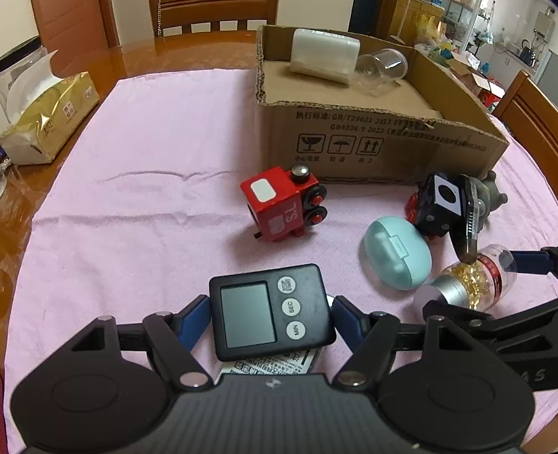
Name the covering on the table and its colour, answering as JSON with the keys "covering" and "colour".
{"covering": "tablecloth", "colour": "pink"}
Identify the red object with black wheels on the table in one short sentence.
It is a small red toy vehicle with black wheels.
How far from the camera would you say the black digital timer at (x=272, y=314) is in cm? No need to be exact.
Around 14 cm
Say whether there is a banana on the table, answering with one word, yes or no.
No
